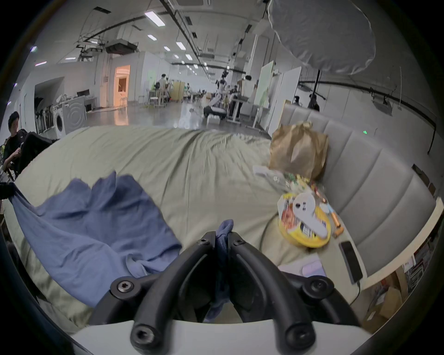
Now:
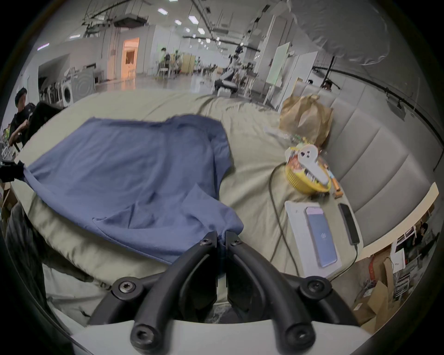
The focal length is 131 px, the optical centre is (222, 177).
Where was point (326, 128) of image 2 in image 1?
[321, 158]
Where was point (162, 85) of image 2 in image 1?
[153, 114]
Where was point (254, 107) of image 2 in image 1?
[242, 139]
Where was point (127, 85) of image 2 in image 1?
[119, 114]
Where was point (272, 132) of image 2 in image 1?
[263, 173]
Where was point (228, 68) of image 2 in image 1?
[216, 94]
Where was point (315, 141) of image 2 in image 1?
[310, 176]
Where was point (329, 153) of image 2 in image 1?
[326, 186]
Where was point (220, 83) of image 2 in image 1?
[209, 110]
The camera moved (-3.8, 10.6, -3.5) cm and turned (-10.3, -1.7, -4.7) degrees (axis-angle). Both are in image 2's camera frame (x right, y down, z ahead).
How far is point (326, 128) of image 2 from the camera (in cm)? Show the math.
Match in image 1: (321, 158)
Lens distortion: too large to triangulate
Estimated depth ≈ 47.2 cm
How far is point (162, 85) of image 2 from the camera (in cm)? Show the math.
Match in image 1: (153, 114)
Lens distortion: too large to triangulate
Estimated depth ≈ 322.9 cm
